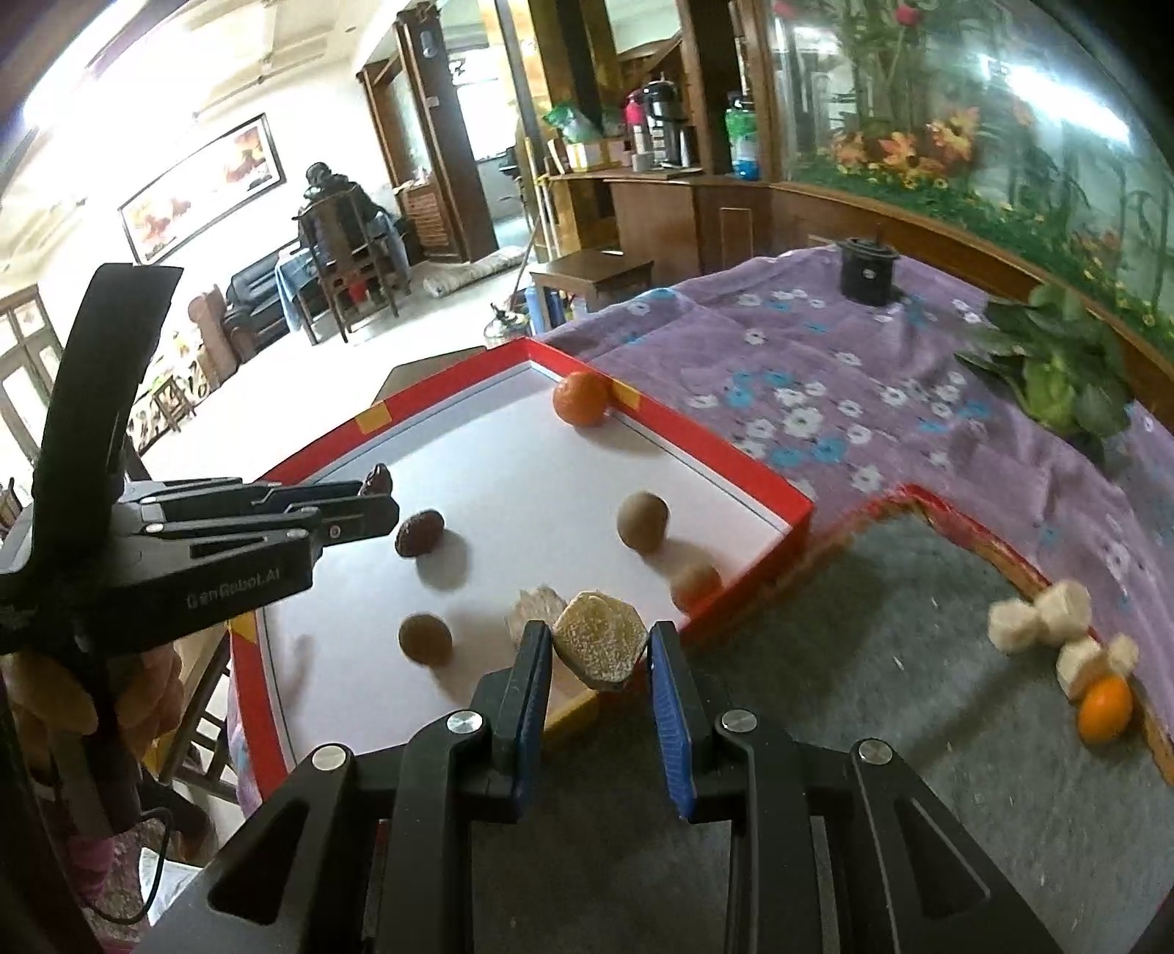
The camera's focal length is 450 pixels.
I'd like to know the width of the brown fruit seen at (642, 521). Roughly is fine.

2 centimeters

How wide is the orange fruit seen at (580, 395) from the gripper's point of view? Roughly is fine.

3 centimeters

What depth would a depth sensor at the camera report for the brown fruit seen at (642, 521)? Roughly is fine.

20 centimeters

